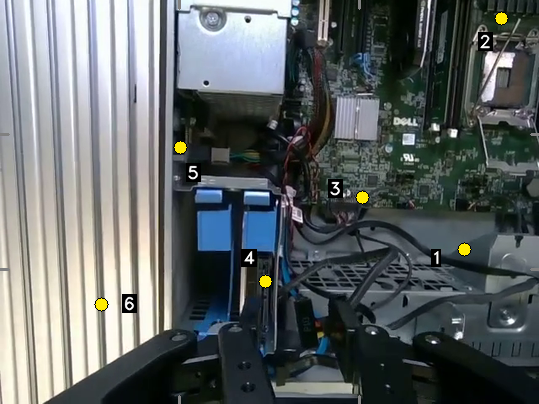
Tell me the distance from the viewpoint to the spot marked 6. 368 mm
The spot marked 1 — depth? 321 mm
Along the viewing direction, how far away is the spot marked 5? 218 mm
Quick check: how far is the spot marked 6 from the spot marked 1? 385 mm
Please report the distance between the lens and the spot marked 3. 355 mm
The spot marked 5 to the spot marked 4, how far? 106 mm
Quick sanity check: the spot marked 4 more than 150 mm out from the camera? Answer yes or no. yes
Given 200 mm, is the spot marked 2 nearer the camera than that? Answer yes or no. no
